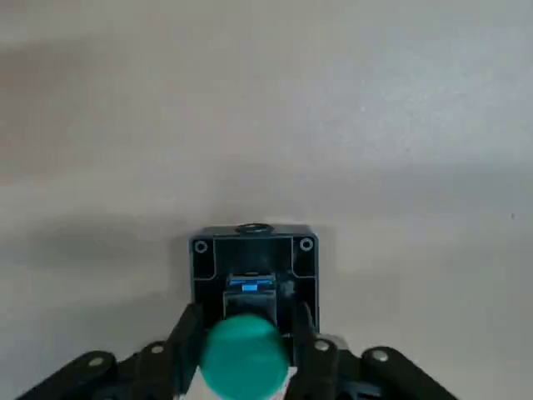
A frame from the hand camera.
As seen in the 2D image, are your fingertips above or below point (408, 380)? The fingertips appear above point (408, 380) in the 2D image.
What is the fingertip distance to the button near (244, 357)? Estimated at 2.4 centimeters.
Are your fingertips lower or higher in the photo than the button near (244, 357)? In the photo, the fingertips appear higher than the button near (244, 357).
